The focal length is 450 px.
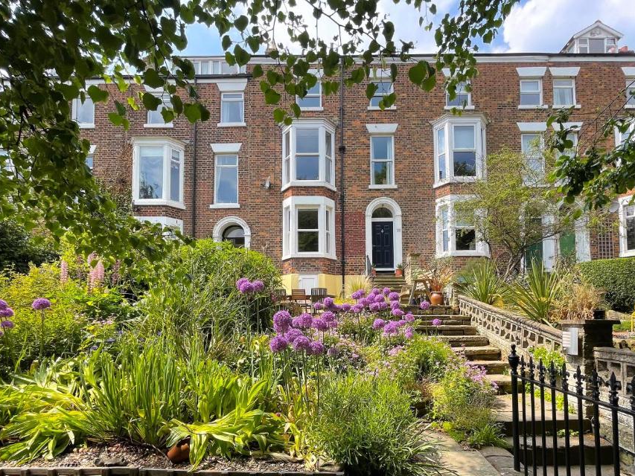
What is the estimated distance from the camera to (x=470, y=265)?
14.3 metres

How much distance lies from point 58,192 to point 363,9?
1.90 m

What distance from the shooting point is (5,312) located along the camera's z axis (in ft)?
13.9

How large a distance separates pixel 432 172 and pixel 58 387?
15064mm

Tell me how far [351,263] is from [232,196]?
532cm

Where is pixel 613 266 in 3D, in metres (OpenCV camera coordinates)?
(9.60, 0.93, 14.82)

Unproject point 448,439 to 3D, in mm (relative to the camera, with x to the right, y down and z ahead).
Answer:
(1383, 2138, 4778)

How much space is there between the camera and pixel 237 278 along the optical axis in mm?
7629

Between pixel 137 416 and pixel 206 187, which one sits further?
pixel 206 187

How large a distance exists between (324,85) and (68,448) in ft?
11.2

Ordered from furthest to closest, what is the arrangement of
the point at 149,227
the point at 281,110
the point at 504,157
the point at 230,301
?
the point at 504,157, the point at 230,301, the point at 149,227, the point at 281,110

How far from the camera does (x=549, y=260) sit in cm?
1679

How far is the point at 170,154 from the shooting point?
16713mm

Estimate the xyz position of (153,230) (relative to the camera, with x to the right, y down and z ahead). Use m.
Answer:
(-1.17, -0.05, 3.18)

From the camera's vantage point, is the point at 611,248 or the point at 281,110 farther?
the point at 611,248

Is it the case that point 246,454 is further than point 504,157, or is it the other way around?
point 504,157

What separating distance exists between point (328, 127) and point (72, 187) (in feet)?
49.5

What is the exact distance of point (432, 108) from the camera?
1728 centimetres

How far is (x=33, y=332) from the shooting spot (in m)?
5.17

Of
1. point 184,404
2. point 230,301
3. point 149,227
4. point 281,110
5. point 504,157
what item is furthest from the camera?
point 504,157

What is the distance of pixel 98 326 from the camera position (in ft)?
18.4

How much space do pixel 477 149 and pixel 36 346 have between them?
15137 mm

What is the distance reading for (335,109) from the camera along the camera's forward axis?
1740 cm
